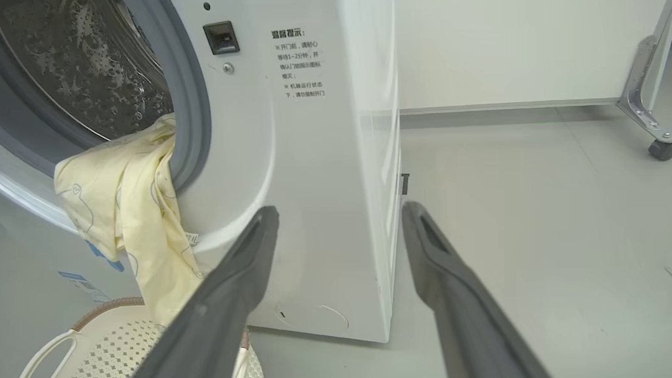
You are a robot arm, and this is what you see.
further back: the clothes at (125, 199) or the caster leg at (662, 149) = The caster leg.
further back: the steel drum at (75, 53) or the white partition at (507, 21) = The white partition.
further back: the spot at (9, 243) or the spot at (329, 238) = The spot at (9, 243).
